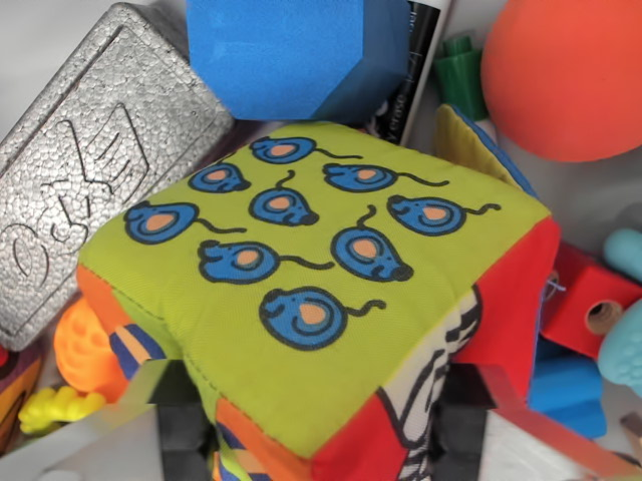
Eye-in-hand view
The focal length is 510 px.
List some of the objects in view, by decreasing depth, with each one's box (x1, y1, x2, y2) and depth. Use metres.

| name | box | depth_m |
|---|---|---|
| yellow plastic toy | [18, 386, 106, 435] | 0.197 |
| blue plastic block | [529, 342, 607, 439] | 0.191 |
| orange plastic toy | [54, 299, 127, 402] | 0.183 |
| red block with hole | [542, 244, 642, 359] | 0.181 |
| green plastic bottle | [434, 35, 497, 140] | 0.169 |
| silver metal box | [0, 4, 233, 350] | 0.165 |
| orange plastic toy | [483, 0, 642, 161] | 0.139 |
| blue plastic block | [188, 0, 409, 123] | 0.126 |

